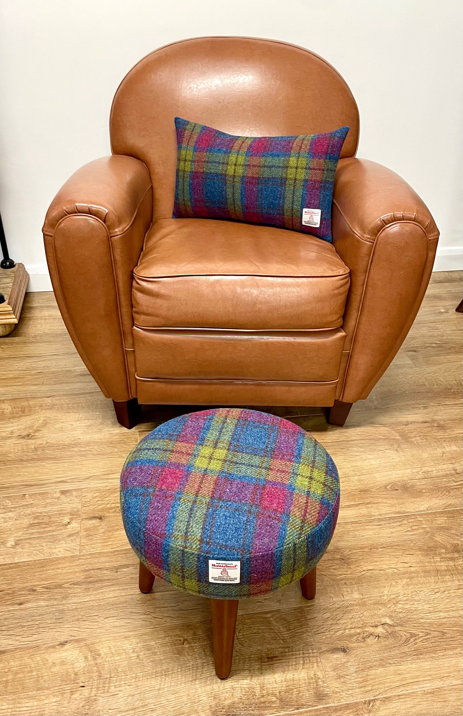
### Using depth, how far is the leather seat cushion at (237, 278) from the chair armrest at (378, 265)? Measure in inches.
12.2 inches.

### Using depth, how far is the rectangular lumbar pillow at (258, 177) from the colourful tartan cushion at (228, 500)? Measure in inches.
35.5 inches.

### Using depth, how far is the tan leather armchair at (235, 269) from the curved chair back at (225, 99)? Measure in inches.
23.4 inches.

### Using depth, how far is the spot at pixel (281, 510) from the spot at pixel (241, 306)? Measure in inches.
22.2 inches.

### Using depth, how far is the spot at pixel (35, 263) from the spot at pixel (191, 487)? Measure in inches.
57.2 inches.

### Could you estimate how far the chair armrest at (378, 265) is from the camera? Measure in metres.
1.906 metres.

